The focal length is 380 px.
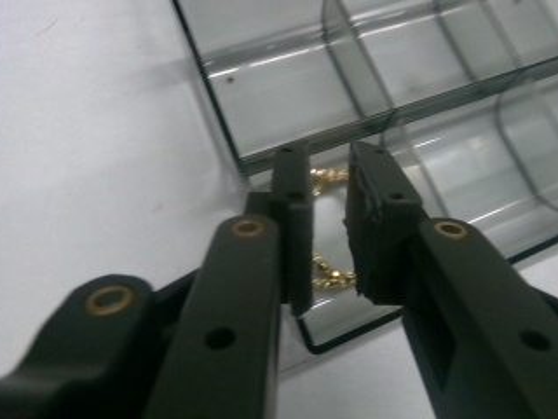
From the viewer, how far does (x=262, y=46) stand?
0.163 meters

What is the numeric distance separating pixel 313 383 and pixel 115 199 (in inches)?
3.85

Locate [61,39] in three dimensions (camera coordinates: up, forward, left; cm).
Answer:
(7.1, 16.1, 9.0)

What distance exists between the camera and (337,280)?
0.137m

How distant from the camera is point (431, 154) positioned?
6.14 inches

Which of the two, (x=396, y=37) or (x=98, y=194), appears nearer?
(x=98, y=194)

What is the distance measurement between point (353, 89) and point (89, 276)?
0.126m

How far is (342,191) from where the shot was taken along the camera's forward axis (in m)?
0.149

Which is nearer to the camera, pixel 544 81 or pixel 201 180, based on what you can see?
pixel 201 180

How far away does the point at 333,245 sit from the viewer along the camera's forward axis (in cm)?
14.3

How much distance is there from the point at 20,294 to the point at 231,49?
12.2 cm

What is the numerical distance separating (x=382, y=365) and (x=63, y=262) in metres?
0.120

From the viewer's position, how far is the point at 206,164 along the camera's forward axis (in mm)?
149

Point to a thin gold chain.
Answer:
(335,278)

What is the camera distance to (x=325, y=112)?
0.516 feet

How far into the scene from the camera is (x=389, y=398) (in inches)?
5.13

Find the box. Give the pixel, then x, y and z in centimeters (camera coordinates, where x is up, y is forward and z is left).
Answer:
(455, 96), at (4.9, 15.8, -7.6)

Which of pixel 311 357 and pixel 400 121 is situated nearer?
pixel 311 357

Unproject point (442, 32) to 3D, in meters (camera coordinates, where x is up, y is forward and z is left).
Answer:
(0.083, 0.172, -0.077)
